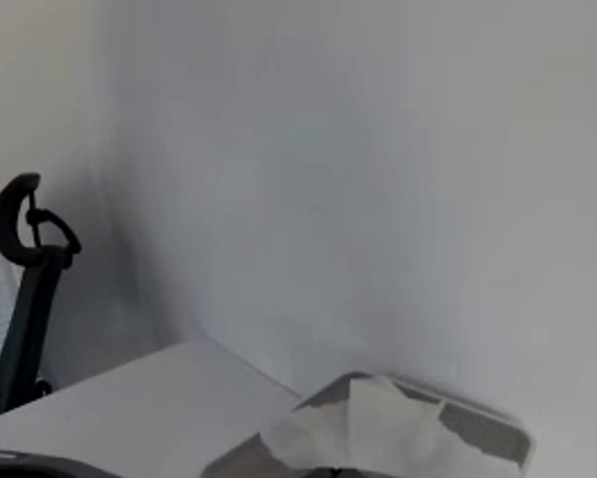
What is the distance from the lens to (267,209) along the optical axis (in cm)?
29.7

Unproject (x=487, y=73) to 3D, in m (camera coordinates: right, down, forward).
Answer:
(0.083, -0.078, 0.139)

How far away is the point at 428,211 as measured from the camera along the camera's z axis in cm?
17.8

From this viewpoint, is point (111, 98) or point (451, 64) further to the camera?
point (111, 98)

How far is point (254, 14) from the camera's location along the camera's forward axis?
0.844 feet

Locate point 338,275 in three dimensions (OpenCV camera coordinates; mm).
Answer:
(28, 26, 245)

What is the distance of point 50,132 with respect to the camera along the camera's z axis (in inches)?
35.44

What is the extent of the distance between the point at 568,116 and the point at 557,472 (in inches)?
7.35

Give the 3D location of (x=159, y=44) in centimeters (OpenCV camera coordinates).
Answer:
(-17.7, -25.0, 41.1)

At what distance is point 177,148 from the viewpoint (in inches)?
16.62

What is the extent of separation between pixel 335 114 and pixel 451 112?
7.9 cm

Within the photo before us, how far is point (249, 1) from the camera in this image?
25.8 cm

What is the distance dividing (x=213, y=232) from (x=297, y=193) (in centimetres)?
16.2

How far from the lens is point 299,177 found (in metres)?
0.255

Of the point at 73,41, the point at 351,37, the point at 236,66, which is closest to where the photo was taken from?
the point at 351,37

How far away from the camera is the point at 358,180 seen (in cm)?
21.3

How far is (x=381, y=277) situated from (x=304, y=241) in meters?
0.076

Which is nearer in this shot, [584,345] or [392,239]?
[584,345]

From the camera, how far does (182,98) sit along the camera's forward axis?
1.259ft

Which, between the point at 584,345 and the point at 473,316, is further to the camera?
the point at 473,316

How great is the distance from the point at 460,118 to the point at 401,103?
3.6 cm

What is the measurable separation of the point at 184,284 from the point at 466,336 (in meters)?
0.437

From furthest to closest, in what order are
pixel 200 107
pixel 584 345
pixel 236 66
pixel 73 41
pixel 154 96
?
pixel 73 41 → pixel 154 96 → pixel 200 107 → pixel 236 66 → pixel 584 345
